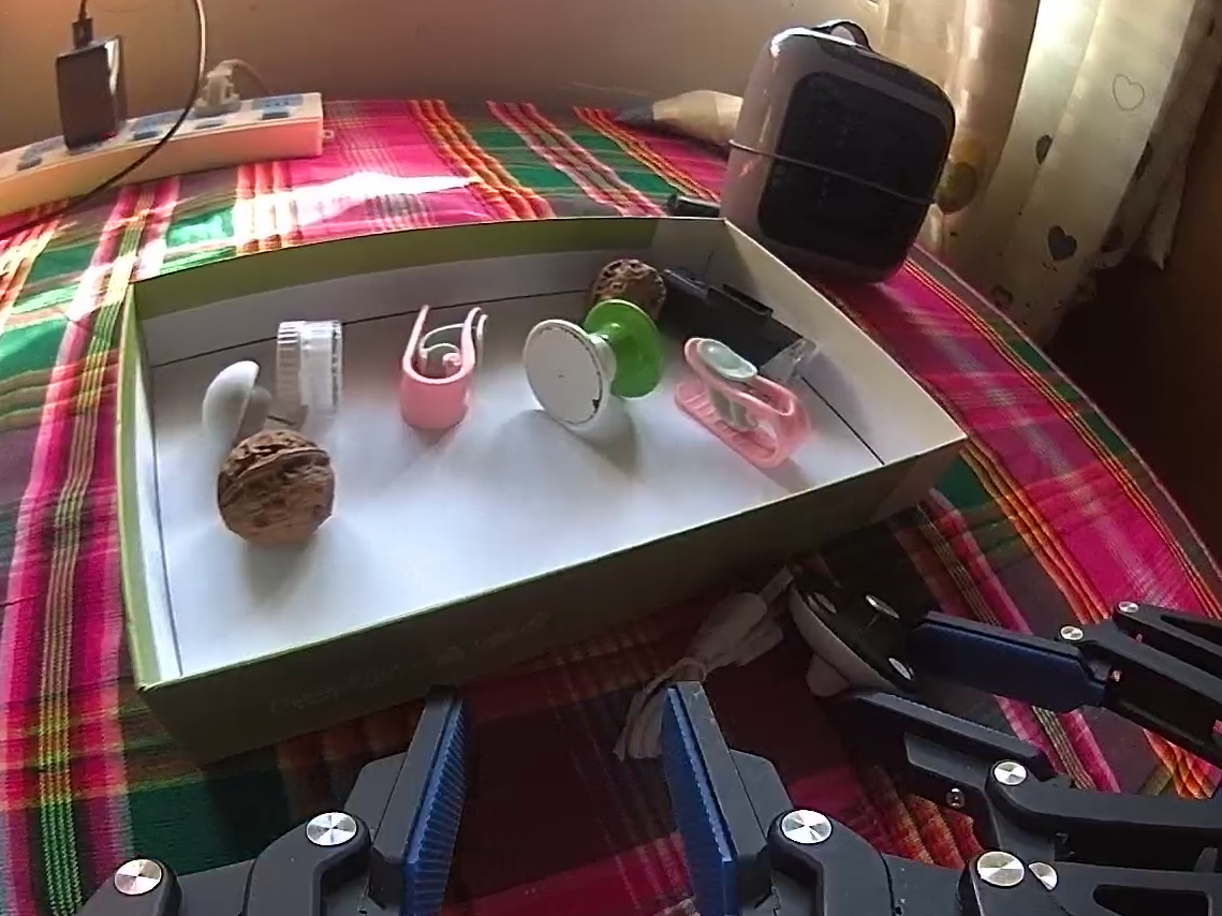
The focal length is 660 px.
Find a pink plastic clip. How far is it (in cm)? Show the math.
Pixel: (751, 412)
Edges: (690, 369), (798, 446)
Size in pixels = √((798 - 690)² + (446 - 369)²) = 133 px
Physical size ≈ 4.3 cm
Distance = focal length · physical size / size in pixels = 660 · 4.3 / 133 = 21.3 cm
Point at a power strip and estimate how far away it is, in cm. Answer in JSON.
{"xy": [268, 127], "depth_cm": 30.2}
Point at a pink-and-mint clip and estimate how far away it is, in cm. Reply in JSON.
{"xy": [441, 358], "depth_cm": 19.6}
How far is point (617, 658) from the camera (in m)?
0.157
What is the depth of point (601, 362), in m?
0.183
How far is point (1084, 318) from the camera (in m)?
0.755
